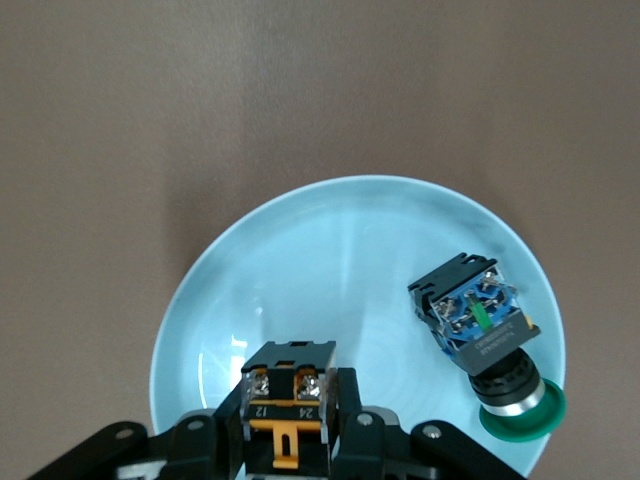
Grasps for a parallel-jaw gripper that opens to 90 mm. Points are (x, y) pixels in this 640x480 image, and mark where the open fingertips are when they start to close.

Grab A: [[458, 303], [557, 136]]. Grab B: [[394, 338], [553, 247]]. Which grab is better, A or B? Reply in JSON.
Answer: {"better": "B", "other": "finger_hits_object"}

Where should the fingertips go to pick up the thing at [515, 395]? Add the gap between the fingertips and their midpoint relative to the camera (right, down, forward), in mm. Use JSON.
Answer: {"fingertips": [[390, 342], [502, 183]], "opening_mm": 87, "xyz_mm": [55, 9, 174]}

